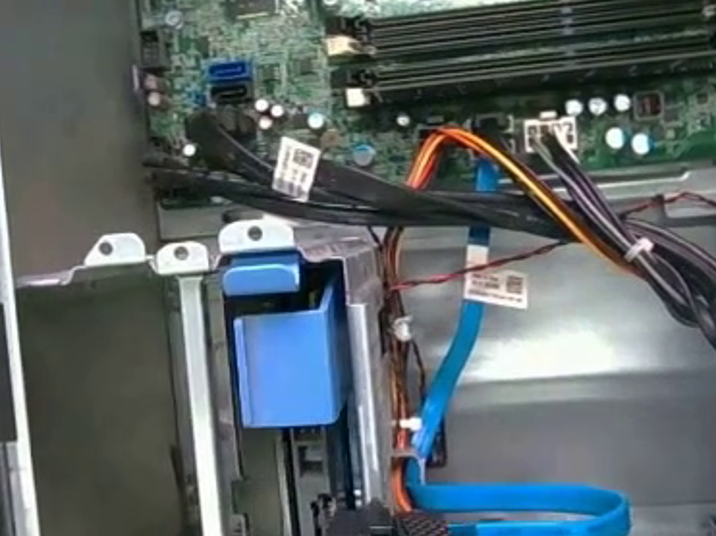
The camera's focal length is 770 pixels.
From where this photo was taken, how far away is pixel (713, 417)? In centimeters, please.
32.1 cm from the camera.
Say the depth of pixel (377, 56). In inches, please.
The depth is 11.9 in.
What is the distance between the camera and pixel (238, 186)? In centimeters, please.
I'd estimate 26.2 cm.
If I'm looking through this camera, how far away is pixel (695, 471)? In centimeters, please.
Roughly 32.3 cm.
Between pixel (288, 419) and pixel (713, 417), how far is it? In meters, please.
roughly 0.220 m
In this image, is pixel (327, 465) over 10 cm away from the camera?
yes
